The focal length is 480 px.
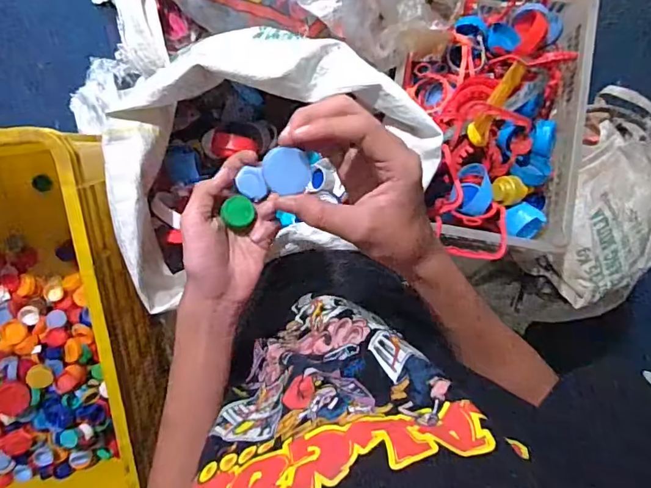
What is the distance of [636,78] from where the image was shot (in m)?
1.765

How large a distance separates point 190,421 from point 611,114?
3.096ft

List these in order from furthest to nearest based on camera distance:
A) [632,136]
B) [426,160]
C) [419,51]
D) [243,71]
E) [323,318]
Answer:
[632,136] → [419,51] → [426,160] → [243,71] → [323,318]

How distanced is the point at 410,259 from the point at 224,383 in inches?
8.61

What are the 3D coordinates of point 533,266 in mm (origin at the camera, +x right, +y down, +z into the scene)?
(420, 45, 975)

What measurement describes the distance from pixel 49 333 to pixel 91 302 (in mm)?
320

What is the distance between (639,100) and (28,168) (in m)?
1.113

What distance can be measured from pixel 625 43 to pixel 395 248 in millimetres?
1840

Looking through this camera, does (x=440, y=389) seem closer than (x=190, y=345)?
Yes

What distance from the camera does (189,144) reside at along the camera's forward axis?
2.214ft

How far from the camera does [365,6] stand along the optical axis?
679 mm

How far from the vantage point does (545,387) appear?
43.6 centimetres

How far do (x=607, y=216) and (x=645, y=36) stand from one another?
113.4cm

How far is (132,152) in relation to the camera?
0.534 meters

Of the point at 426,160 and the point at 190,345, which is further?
the point at 426,160

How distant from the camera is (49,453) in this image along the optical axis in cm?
86.0

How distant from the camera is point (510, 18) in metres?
0.774

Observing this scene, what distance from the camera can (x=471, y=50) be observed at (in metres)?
0.732

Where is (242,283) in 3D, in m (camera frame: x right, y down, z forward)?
(-0.075, 0.036, 0.437)

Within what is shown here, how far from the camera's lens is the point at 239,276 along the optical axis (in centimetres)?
43.5

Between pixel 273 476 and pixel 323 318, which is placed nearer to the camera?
pixel 273 476

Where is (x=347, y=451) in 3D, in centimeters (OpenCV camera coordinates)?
(1.4, 13.3, 30.8)

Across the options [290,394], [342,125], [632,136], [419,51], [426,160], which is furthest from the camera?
[632,136]
